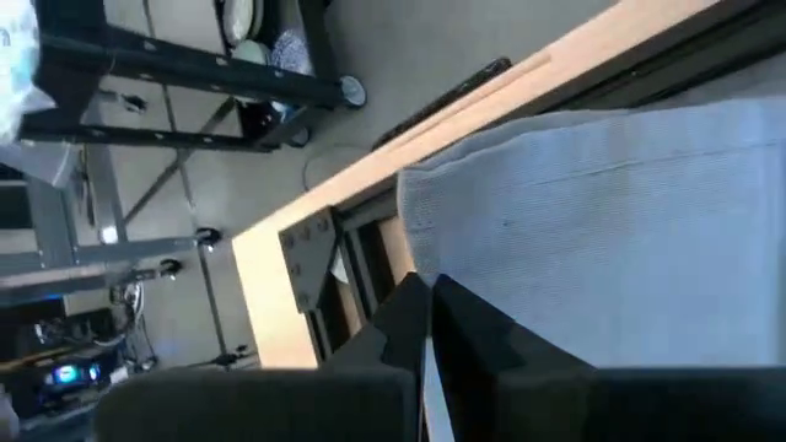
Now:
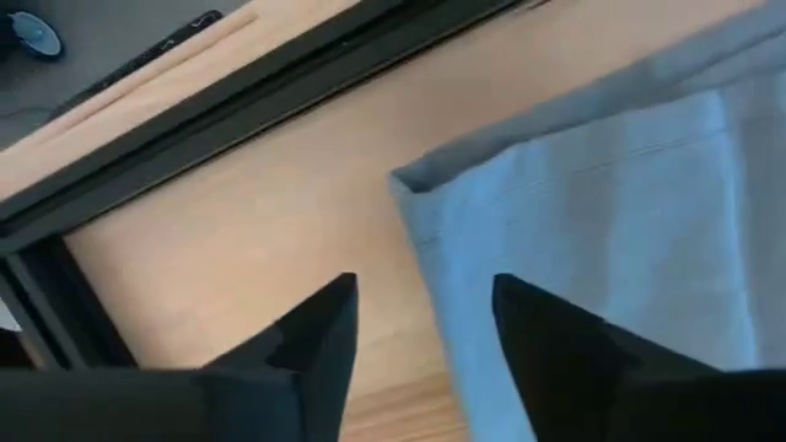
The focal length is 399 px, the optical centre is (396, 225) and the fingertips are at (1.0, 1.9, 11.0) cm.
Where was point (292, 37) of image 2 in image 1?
[583, 72]
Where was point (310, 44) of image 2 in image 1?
[597, 77]
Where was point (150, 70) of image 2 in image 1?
[458, 105]
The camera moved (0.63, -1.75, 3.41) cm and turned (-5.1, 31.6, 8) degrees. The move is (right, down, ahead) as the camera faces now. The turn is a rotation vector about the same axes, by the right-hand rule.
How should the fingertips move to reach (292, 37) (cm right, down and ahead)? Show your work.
In image 1: (583, 72)
Lens distortion: small
Corrected for the turn = (583, 72) rotated by (5.1, -31.6, -8) degrees = (329, 34)
Disparity in x = 329 - 292 = 37 px
Pixels from centre = 329 - 396 = -67 px
Depth = (focal length * move right - pixels from centre * move ahead) / disparity = (399 * 0.63 - (-67) * 3.41) / 37 = (251.37 - (-228.47)) / 37 = 479.84 / 37 = 13.0 cm
Right of the camera = (x - centre x) * depth / focal length = (292 - 396) * 13.0 / 399 = -3.4 cm
Down from the camera = (y - centre y) * depth / focal length = (37 - 225) * 13.0 / 399 = -6.1 cm
From the fingertips = (right, down, depth) - fingertips = (-3.4, -6.1, 13.0) - (1.0, 1.9, 11.0) = (-4.4, -8.0, 2.0) cm
Is that point where the fingertips would close? no
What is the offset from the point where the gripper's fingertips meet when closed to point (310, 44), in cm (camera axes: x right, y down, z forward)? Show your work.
In image 1: (597, 77)
Lens distortion: small, but the parallax is too slight for a reliable depth
Depth by eye ≈ 13.3 cm
Right of the camera = (x - centre x) * depth / focal length = (310 - 396) * 13.3 / 399 = -2.9 cm
Down from the camera = (y - centre y) * depth / focal length = (44 - 225) * 13.3 / 399 = -6.0 cm
From the fingertips = (right, down, depth) - fingertips = (-2.9, -6.0, 13.3) - (1.0, 1.9, 11.0) = (-3.9, -7.9, 2.3) cm
Is that point where the fingertips would close? no
